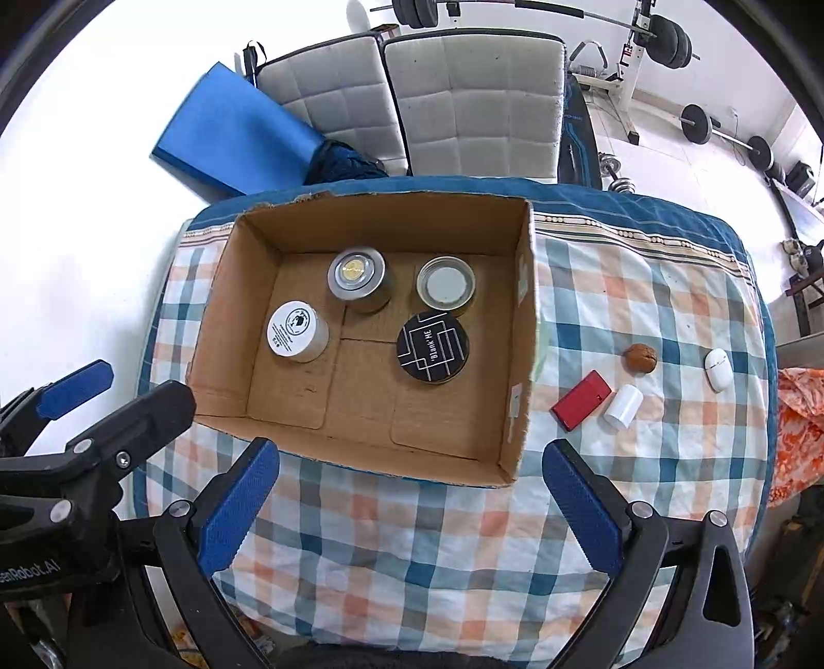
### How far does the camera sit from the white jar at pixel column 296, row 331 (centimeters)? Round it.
Approximately 35 cm.

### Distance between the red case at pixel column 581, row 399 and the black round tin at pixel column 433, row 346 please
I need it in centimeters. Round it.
The distance is about 17 cm.

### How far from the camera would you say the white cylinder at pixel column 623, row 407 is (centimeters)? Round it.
Close to 28 cm.

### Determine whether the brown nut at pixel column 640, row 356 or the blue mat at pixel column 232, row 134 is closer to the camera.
The nearer one is the brown nut.

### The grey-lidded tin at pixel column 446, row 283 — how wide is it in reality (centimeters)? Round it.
About 6 cm.

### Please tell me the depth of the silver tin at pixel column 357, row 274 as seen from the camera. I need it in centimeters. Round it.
About 33 cm from the camera.

